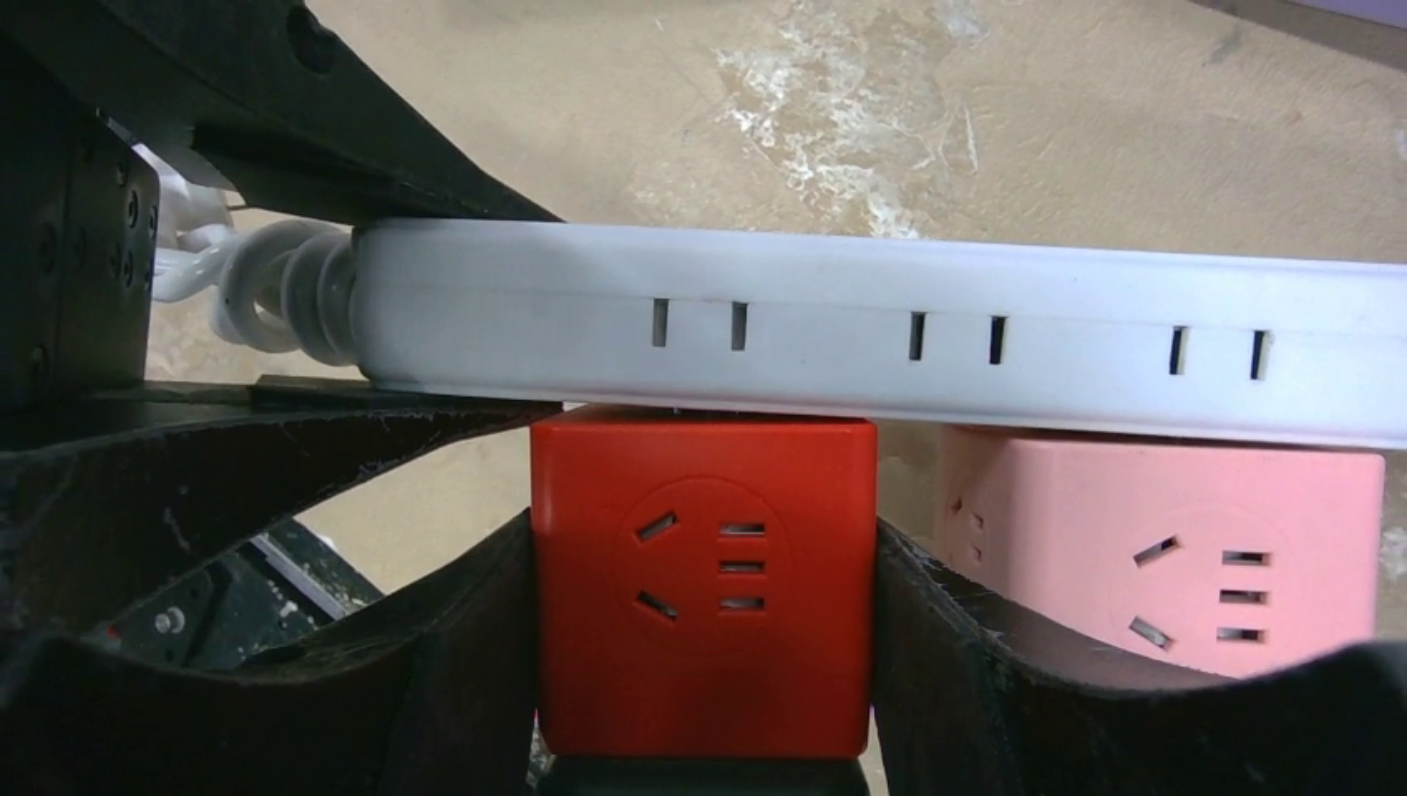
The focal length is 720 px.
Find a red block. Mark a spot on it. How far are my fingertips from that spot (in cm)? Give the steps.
Where the fingertips would meet: pixel (707, 535), depth ≈ 14.8 cm
Red block: pixel (701, 509), depth ≈ 11.8 cm
Ahead = object depth - fingertip depth = 11.8 - 14.8 = -3.0 cm
Right of the fingertips ≈ -0.1 cm
Down from the fingertips ≈ -0.9 cm
Distance = √(ahead² + right² + down²) = √((-3.0)² + (-0.1)² + (-0.9)²) = 3.1 cm
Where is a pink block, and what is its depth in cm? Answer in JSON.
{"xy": [1188, 548], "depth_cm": 11.5}
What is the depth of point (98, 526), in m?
0.07
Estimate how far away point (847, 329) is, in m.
0.11
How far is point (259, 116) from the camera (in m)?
0.09
